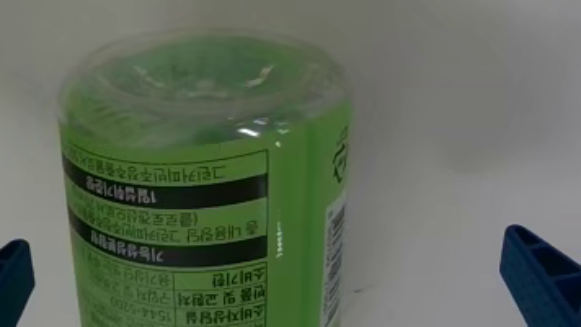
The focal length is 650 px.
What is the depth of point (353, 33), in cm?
16.3
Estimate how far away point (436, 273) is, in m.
0.179
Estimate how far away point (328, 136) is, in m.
0.122
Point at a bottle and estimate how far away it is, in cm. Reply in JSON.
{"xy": [208, 313], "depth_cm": 12.2}
